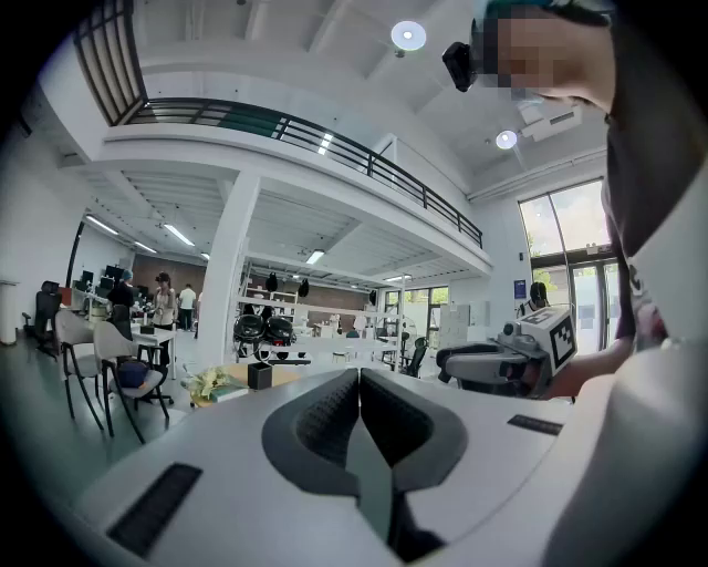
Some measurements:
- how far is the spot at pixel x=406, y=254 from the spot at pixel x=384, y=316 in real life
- approximately 2.15 m
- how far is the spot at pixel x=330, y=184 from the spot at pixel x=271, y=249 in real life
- approximately 3.13 m
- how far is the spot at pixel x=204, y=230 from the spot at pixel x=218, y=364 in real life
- approximately 3.76 m
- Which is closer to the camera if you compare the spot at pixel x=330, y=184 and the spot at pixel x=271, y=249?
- the spot at pixel x=330, y=184
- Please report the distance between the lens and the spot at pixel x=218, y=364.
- approximately 1.07 m
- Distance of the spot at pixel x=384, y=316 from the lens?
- approximately 2.10 m
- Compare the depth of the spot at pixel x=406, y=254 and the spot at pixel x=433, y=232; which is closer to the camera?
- the spot at pixel x=433, y=232
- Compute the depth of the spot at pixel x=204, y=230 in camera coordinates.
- approximately 3.09 m
